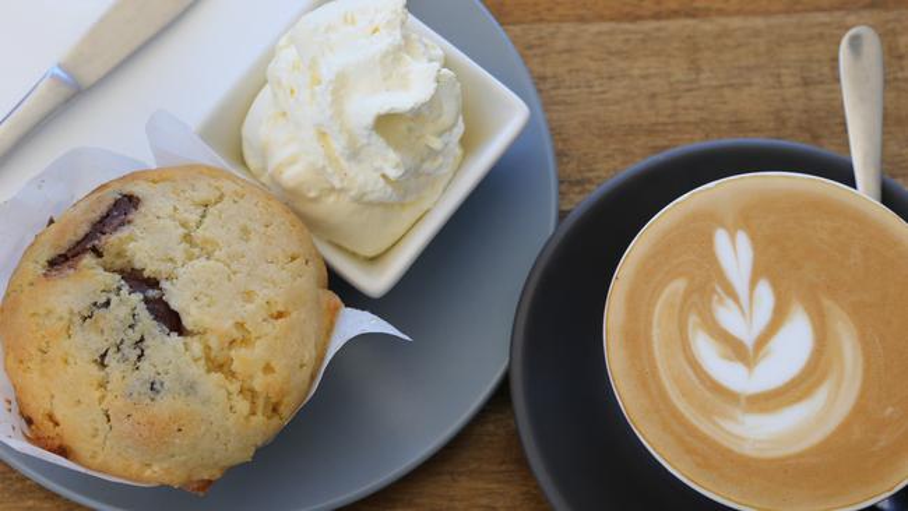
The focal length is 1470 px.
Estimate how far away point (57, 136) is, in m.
0.437
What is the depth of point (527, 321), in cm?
41.1
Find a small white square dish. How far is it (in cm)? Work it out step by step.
Position in the image: (478, 144)
Edges: (229, 164), (503, 152)
Size in pixels = √((503 − 229)² + (164 − 152)²) = 274 px
Real size ≈ 7.9 cm
Depth = focal length × real size ÷ size in pixels = 1470 × 7.9 ÷ 274 = 42.4 cm
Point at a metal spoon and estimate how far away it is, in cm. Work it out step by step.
Position in the image: (863, 105)
Edges: (858, 27), (870, 197)
Size in pixels = √((870 − 858)² + (197 − 27)²) = 170 px
Real size ≈ 5.1 cm
Depth = focal length × real size ÷ size in pixels = 1470 × 5.1 ÷ 170 = 44.1 cm
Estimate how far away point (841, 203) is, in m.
0.388
